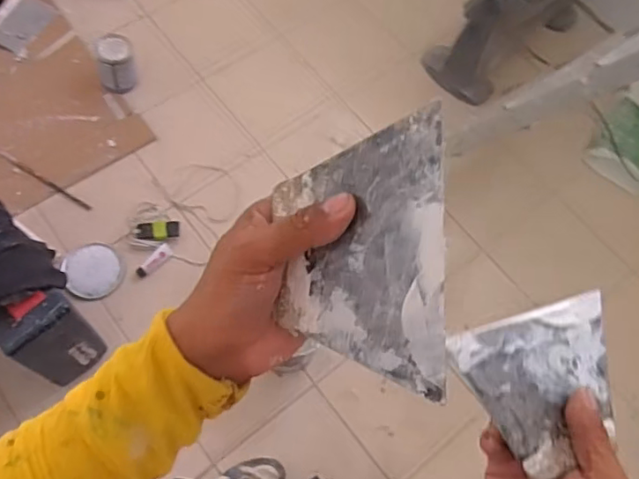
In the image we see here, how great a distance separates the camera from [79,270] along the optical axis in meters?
1.571

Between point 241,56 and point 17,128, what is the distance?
773 mm

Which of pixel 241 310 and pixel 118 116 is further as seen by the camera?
pixel 118 116

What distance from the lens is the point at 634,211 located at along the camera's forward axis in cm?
189.2

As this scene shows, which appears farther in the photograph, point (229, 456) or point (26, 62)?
point (26, 62)

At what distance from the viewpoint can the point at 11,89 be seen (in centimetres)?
182.8

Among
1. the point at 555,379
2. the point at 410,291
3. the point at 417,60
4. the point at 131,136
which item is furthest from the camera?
the point at 417,60

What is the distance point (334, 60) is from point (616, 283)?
117.4 cm

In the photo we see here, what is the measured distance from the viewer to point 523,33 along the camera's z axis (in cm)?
188.1

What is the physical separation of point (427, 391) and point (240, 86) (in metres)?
1.769

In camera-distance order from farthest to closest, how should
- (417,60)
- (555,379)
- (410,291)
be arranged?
(417,60), (555,379), (410,291)

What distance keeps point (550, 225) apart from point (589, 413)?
5.915 ft

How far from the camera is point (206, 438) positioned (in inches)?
55.50

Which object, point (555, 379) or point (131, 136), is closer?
point (555, 379)

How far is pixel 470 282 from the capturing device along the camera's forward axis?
1694mm

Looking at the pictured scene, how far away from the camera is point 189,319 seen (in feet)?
1.042

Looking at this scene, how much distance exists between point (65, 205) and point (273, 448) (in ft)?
2.981

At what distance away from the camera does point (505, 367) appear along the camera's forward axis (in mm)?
386

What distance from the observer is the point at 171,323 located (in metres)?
0.323

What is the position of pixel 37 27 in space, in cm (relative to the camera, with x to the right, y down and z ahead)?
(-97.6, -73.3, 193.1)

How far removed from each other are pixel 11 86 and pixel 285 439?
4.660 ft

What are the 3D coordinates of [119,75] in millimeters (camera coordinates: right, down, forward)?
(-628, -514, 1768)

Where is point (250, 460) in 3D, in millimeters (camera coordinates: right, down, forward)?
(-171, 544, 1411)
